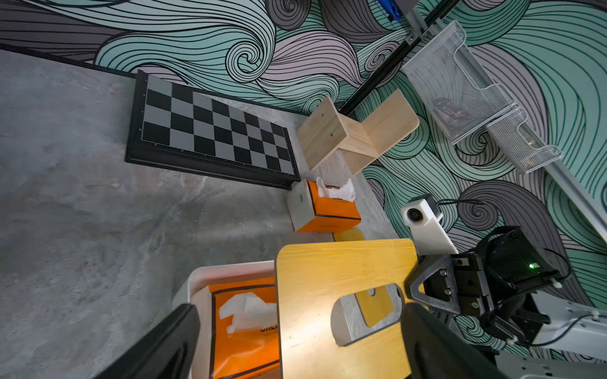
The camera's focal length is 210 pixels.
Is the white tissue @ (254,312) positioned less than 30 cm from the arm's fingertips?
Yes.
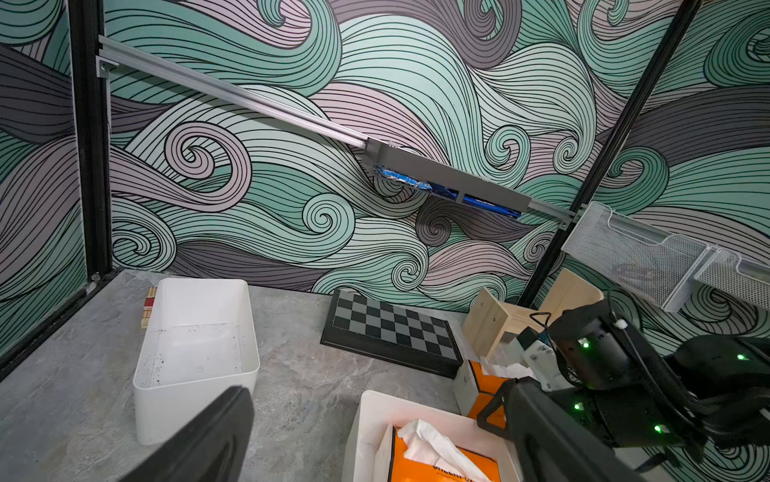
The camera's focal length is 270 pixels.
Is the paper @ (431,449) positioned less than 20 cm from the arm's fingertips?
No.
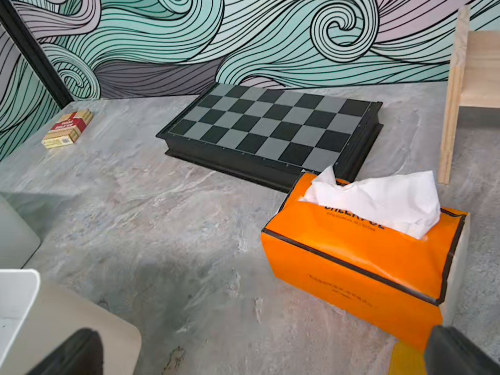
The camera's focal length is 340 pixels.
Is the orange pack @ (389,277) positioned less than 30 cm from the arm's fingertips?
Yes.
